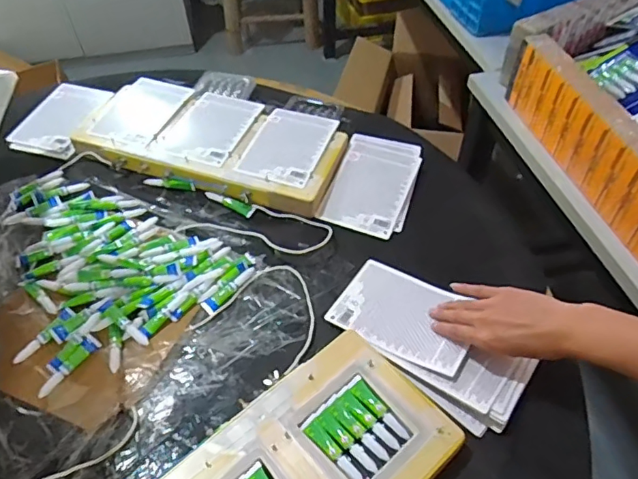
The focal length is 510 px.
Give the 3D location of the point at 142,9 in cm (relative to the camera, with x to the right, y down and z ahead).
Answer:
(-81.1, -105.5, 233.1)

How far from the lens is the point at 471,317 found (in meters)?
0.560

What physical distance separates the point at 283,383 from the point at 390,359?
0.414ft

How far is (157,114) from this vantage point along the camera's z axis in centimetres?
86.2

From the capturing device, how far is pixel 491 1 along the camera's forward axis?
103.8 centimetres

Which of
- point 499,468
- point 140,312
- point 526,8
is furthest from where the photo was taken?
point 526,8

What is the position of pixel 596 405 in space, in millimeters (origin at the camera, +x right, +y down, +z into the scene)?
(656, 393, 1227)

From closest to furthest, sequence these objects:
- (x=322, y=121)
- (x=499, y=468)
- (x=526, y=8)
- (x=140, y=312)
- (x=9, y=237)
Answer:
(x=499, y=468), (x=140, y=312), (x=9, y=237), (x=322, y=121), (x=526, y=8)

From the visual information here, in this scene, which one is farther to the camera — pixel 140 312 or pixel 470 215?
pixel 470 215

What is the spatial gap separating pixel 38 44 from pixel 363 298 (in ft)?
7.939

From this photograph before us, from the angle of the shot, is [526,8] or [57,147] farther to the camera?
[526,8]

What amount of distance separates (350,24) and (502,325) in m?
2.287

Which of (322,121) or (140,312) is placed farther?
(322,121)

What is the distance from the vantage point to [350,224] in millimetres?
748

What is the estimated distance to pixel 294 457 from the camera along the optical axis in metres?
0.501

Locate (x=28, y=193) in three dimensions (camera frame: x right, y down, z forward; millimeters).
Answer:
(-446, -71, 775)

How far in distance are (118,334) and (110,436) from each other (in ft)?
0.380

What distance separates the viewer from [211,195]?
0.775 metres

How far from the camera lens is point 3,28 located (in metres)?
2.307

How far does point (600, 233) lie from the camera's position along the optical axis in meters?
0.727

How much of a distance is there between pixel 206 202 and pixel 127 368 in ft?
0.934

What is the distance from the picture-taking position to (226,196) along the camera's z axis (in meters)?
0.768

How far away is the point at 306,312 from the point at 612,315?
334 millimetres
